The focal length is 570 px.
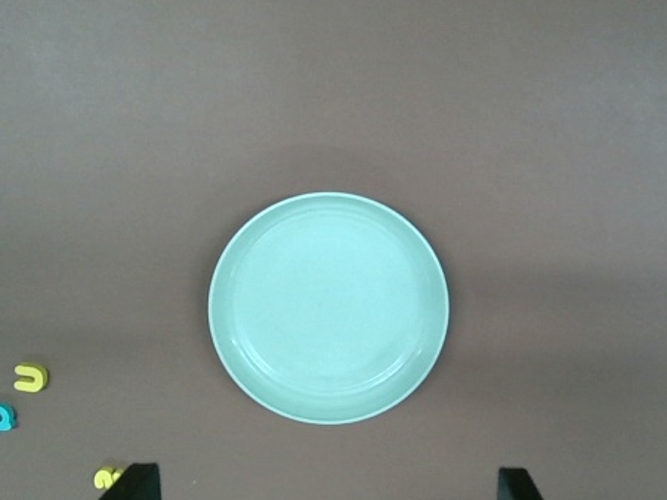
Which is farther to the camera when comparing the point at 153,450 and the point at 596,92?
the point at 153,450

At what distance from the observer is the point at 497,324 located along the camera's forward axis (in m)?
0.494

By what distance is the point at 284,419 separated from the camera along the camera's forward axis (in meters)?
0.515

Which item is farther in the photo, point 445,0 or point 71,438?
point 71,438

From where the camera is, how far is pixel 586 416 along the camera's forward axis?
50.2cm

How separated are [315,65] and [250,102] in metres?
0.060

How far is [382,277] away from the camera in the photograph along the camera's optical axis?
48.6cm

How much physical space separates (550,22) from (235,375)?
38.8 cm

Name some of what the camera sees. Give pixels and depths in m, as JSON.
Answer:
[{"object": "green plate", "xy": [329, 308], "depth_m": 0.493}]

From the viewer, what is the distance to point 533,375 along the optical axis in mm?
499

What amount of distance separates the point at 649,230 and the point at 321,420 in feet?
1.078

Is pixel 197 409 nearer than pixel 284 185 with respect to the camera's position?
No

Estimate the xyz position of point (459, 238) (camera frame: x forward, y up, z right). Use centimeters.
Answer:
(48.4, 0.9, 10.7)

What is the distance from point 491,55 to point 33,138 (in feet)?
1.241

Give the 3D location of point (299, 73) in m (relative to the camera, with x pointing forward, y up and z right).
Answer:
(0.468, 0.141, -0.027)

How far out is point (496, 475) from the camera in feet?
1.690

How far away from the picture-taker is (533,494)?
127mm

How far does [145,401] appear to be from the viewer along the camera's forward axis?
518 millimetres
